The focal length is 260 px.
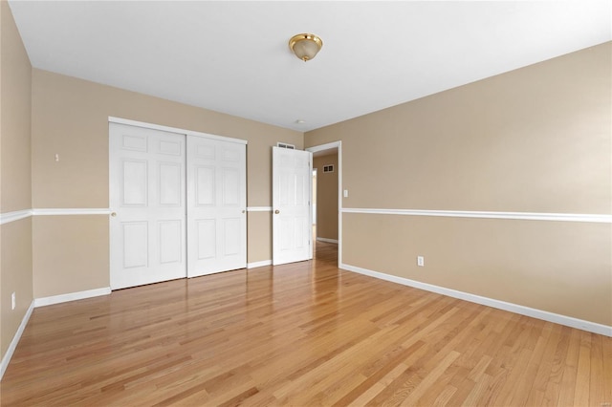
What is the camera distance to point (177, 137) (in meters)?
3.70

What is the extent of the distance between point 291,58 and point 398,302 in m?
2.78

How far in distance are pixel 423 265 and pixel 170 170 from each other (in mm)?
3626

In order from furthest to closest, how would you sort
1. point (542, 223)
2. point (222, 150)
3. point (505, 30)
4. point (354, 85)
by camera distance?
point (222, 150) → point (354, 85) → point (542, 223) → point (505, 30)

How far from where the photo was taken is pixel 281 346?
201 centimetres

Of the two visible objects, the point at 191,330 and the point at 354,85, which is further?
the point at 354,85

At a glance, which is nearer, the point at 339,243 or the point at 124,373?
the point at 124,373

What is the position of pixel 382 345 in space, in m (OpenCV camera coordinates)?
(0.59, 1.11, 2.04)

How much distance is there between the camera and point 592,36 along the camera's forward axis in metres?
2.16

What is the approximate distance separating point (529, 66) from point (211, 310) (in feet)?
13.1

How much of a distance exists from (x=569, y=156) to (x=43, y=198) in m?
5.17

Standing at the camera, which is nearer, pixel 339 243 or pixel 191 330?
pixel 191 330

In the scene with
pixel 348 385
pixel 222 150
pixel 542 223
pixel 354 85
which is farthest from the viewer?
pixel 222 150

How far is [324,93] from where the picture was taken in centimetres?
328

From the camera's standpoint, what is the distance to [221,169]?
410cm

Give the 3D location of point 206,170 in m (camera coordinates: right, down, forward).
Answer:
(-1.50, -0.50, 3.94)

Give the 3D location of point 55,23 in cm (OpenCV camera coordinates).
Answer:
(-196, -141, 205)

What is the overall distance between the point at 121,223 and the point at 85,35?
2013 millimetres

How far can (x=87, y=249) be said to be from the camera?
299cm

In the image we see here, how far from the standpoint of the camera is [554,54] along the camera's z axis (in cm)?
242

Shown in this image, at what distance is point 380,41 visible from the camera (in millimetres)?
2225

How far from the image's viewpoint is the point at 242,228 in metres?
4.32

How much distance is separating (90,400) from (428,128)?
392 centimetres
